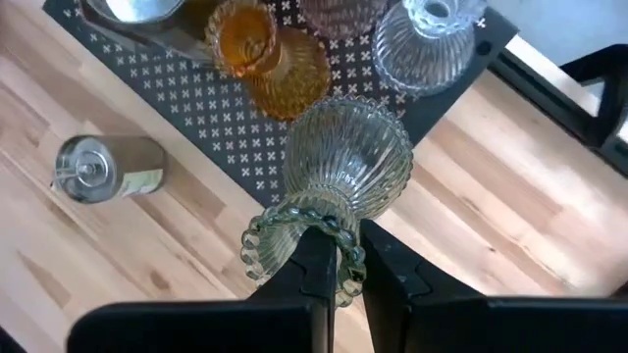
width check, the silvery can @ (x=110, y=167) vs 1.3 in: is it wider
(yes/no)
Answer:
Yes
